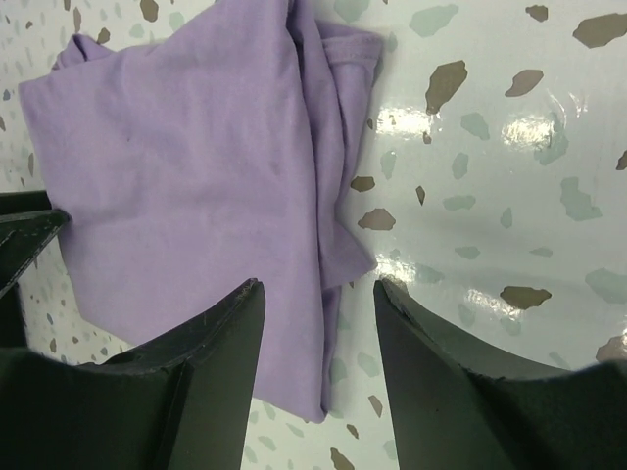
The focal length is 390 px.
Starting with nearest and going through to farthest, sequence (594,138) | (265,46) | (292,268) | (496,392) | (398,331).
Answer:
(496,392)
(398,331)
(594,138)
(265,46)
(292,268)

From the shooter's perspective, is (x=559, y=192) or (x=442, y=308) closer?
(x=559, y=192)

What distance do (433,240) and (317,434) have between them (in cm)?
15.6

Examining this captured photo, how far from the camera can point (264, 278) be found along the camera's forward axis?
0.23 m

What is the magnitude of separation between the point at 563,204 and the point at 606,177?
17 millimetres

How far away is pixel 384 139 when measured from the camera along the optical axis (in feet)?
0.63

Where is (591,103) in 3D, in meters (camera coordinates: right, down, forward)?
(0.102, -0.052, 0.144)

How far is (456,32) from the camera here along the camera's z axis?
164 millimetres

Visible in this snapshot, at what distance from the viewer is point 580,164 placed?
149 millimetres

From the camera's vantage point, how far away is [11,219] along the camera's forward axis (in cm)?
29.4

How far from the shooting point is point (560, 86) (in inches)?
5.82

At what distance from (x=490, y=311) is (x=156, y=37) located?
0.27 meters

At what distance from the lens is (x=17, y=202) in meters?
0.35

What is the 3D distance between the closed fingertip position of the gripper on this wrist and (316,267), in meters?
0.05

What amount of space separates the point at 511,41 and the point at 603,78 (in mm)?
37

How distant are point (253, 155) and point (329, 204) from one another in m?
0.05

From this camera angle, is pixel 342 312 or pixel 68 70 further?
pixel 68 70

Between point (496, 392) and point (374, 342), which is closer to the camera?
point (496, 392)

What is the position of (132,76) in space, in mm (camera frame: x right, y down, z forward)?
(-126, -110, 254)

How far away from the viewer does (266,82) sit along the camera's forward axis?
0.609 feet

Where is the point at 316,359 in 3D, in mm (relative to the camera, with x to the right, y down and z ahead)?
(-3, 67, 218)

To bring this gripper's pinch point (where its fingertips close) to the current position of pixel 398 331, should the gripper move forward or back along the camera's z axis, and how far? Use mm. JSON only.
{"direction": "back", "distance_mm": 43}

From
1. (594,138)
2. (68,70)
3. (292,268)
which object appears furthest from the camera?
(68,70)

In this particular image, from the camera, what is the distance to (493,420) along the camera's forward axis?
0.176 ft

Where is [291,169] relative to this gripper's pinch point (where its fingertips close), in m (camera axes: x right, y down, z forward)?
(-0.013, -0.053, 0.042)

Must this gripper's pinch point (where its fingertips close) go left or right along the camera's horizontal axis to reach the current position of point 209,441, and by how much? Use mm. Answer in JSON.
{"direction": "left", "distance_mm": 22}

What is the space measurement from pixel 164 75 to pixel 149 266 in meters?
0.14
